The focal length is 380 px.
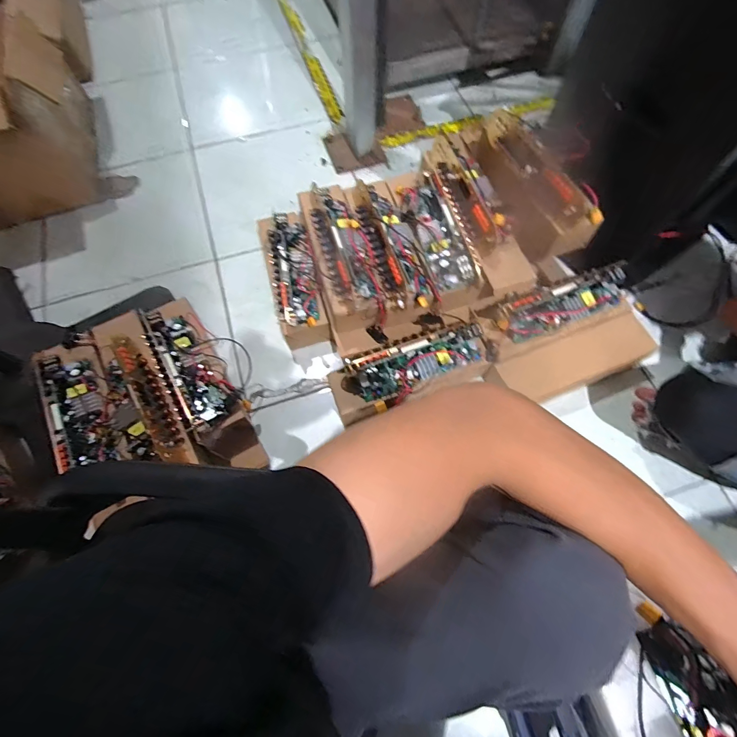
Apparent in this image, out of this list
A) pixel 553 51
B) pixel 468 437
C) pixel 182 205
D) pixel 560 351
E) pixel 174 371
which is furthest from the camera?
pixel 553 51

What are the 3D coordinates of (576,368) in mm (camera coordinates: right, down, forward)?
(396, 0, 727)

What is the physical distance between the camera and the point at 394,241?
692mm

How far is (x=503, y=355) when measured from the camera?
0.729m

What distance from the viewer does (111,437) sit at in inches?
25.92

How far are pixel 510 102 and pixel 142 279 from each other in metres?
1.138

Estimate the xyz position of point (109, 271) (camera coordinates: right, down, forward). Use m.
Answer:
(-0.613, -0.230, 0.905)

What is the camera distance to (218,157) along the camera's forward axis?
102.6 cm

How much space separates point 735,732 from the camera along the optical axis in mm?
314

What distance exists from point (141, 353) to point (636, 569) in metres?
0.777

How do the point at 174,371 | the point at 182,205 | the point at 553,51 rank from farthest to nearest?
the point at 553,51 > the point at 182,205 > the point at 174,371

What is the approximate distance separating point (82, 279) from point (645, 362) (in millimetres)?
1242

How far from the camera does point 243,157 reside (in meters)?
1.010

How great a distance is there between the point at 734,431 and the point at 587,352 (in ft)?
0.791

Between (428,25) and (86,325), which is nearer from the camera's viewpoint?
(86,325)

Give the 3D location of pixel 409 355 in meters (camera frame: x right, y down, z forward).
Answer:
(0.075, -0.023, 0.698)

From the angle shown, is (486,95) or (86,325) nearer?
(86,325)

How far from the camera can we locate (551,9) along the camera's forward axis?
3.817ft

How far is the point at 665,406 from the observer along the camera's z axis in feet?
2.124

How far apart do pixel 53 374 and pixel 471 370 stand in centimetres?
75.1

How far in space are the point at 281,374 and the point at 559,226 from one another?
624 mm

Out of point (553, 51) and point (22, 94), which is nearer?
point (22, 94)

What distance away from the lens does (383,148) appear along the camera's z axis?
1028 mm
